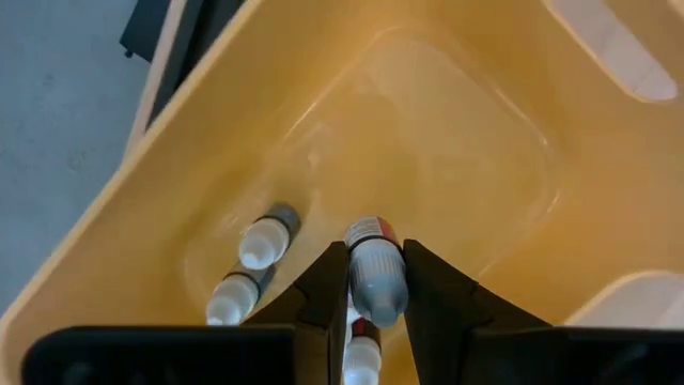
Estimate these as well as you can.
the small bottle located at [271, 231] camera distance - 0.14 meters.
